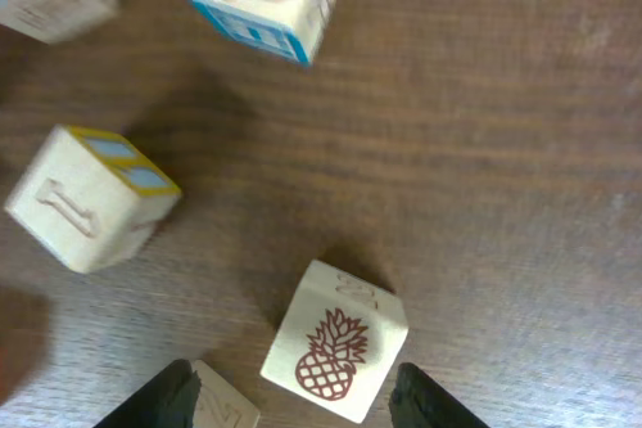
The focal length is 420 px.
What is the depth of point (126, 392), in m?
0.157
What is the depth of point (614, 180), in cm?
12.2
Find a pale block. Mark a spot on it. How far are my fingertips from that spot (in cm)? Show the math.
Where the fingertips would meet: pixel (290, 383), depth ≈ 9.5 cm
Pale block: pixel (342, 332), depth ≈ 10.9 cm
Ahead = object depth - fingertip depth = 10.9 - 9.5 = 1.4 cm
Right of the fingertips ≈ 1.3 cm
Down from the fingertips ≈ -0.8 cm
Straight-line distance = sqrt(ahead^2 + right^2 + down^2) = sqrt(1.4^2 + 1.3^2 + (-0.8)^2) = 2.1 cm
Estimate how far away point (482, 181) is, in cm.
12.8
